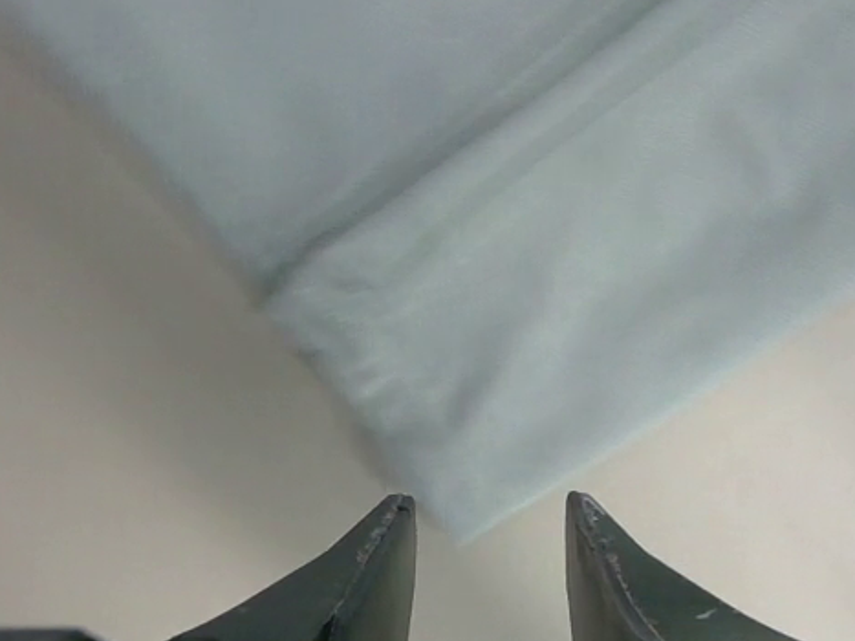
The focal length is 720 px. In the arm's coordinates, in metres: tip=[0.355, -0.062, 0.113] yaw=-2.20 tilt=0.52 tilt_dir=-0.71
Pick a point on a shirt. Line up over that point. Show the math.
Shirt: at (621, 255)
Going straight down, the gripper lands at: (478, 377)
Gap right in the image ~ 0.046 m
Gap up in the image ~ 0.040 m
Image right, in the arm's axes = (cos(yaw), sin(yaw)) = (cos(-2.20), sin(-2.20)) = (-0.589, -0.808)
Image up, in the arm's axes = (-sin(yaw), cos(yaw)) = (0.808, -0.589)
Move = gap right * image right + gap up * image up = 0.046 * (-0.589, -0.808) + 0.040 * (0.808, -0.589) = (0.005, -0.061) m
Target = tip + move = (0.355, -0.062) + (0.005, -0.061) = (0.360, -0.123) m
Distance to move = sqrt(0.005**2 + (-0.061)**2) = 0.061 m
Lined up before the move (within 0.02 m)? 0.061 >= 0.02, so no
